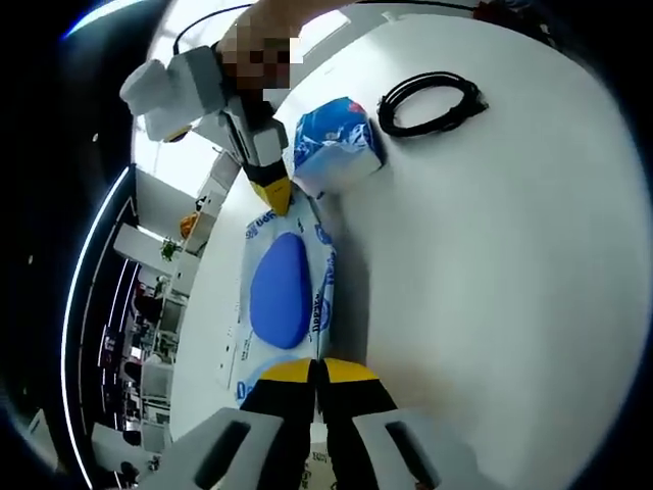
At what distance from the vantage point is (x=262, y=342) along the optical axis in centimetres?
17.7

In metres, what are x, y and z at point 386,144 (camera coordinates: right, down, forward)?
(0.070, -0.128, 0.213)

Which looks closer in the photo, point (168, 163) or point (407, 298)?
point (407, 298)

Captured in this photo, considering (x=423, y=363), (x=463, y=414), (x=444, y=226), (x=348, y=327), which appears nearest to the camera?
(x=463, y=414)

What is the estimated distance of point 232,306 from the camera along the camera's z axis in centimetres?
33.7

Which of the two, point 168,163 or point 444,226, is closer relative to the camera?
point 444,226

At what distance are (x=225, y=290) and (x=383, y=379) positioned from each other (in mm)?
356

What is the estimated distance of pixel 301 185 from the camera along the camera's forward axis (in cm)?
22.9

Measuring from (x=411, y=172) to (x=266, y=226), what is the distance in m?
0.171

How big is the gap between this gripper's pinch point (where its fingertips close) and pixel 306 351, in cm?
2.6

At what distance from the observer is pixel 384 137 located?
0.723 ft

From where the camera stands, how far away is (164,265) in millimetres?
3990

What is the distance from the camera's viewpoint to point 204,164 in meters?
3.455

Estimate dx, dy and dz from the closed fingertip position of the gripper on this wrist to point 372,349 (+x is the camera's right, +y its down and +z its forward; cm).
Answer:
(3.6, 1.2, 1.2)

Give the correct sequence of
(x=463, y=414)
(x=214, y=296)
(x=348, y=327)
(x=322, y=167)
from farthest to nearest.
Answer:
(x=214, y=296) → (x=322, y=167) → (x=348, y=327) → (x=463, y=414)

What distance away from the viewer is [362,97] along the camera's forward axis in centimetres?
31.8

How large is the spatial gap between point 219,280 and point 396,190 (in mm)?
422

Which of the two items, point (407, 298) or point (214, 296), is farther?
point (214, 296)

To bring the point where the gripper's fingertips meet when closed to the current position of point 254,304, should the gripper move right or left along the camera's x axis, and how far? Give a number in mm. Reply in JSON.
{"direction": "left", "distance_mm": 66}

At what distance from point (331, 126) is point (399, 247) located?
0.164m

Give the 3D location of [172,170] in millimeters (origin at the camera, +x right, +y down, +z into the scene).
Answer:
(-3140, -1808, 3413)

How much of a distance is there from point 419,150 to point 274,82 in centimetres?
14.5

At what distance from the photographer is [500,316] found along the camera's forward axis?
8.4 centimetres

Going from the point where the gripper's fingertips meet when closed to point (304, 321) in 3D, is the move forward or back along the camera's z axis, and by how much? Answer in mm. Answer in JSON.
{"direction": "forward", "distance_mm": 36}

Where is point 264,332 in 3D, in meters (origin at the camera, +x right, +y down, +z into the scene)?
(-0.052, 0.065, 0.176)

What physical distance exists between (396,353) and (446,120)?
0.200 metres

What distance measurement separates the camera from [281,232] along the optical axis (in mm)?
232
